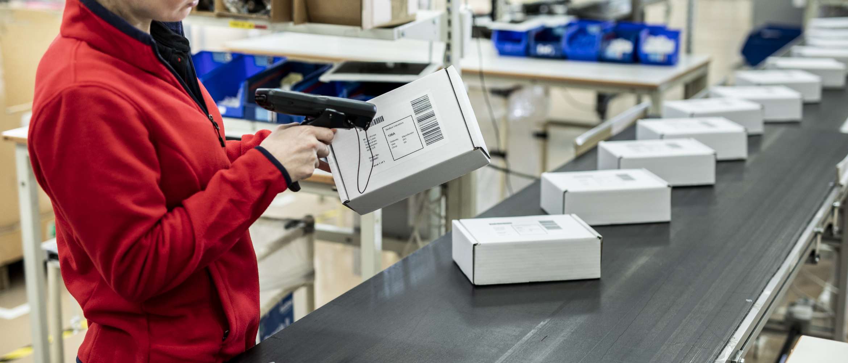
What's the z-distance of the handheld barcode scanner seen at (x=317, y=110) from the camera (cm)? 192.4 centimetres
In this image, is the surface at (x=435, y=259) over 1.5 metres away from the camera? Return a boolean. true
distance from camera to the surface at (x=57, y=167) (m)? 1.749 metres
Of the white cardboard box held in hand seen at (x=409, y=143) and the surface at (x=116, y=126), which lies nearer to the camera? the surface at (x=116, y=126)
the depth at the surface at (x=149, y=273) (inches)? 70.5 inches
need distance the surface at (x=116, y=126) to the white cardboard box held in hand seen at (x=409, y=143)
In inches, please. 20.2 inches
